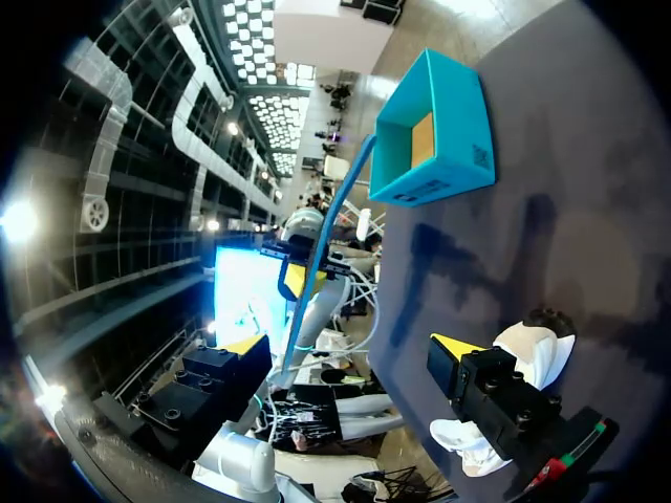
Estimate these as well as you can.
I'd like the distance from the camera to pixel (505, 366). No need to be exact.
7 cm
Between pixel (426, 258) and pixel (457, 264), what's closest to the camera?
pixel (457, 264)
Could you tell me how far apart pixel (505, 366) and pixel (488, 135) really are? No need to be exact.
43 cm
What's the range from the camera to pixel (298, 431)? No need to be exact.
126 cm
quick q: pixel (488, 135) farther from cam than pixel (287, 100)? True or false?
false
